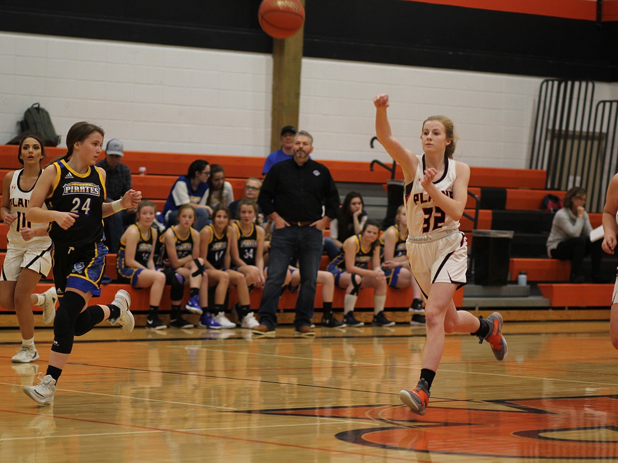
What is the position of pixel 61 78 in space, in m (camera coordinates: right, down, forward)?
(-3.16, -1.95, 23.23)

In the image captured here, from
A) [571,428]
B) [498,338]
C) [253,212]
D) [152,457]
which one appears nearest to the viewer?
[152,457]

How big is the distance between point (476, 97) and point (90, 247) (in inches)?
754

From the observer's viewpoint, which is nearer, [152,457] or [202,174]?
[152,457]

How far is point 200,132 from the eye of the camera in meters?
24.8

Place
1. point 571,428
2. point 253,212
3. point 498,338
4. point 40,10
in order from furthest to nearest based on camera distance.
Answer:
point 40,10
point 253,212
point 498,338
point 571,428

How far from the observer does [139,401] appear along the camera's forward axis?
956 cm

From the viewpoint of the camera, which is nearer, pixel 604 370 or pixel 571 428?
pixel 571 428

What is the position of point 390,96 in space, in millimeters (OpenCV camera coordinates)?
(1224, -2025, 27298)

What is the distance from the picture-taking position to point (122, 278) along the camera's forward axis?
60.9ft

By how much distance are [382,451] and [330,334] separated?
1075 centimetres

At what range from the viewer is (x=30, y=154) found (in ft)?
41.8

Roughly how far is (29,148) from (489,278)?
10831 millimetres

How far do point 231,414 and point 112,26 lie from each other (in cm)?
1543

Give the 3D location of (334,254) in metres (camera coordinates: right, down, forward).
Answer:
(0.29, 0.27, 20.73)

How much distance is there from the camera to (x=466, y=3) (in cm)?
2846

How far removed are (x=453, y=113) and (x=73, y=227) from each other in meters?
18.8

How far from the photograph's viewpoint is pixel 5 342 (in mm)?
15185

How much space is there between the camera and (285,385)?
1091 centimetres

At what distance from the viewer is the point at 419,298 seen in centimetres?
2092

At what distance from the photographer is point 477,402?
9923 mm

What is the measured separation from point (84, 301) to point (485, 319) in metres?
2.92

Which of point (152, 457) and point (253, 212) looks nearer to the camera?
point (152, 457)
